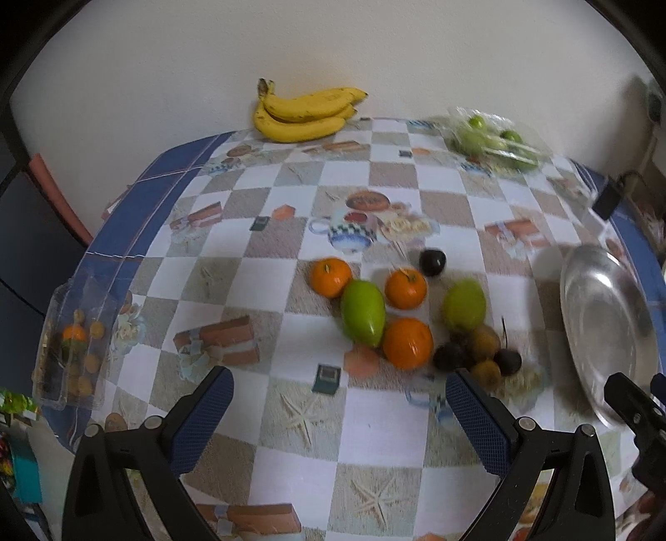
[request] Which of the two, the spot at (457, 108) or the spot at (165, 350), is further from the camera? Reply in plain English.
[reply] The spot at (457, 108) is more distant.
[request] What's the camera's distance to the spot at (490, 195)? Reply in plain English.
[reply] It's about 11.3 in away.
[request] In this photo, does the spot at (333, 293) lie less than 3.7 in from the point the shot was taken from? Yes or no?
[reply] No
[request] Say which is more distant from the camera: the spot at (431, 252) or the spot at (363, 83). Reply in plain English.
[reply] the spot at (363, 83)
[request] So how far away from us is the spot at (468, 355) in this picture? Reply in plain English.
[reply] The camera is 7.0 in from the spot at (468, 355).
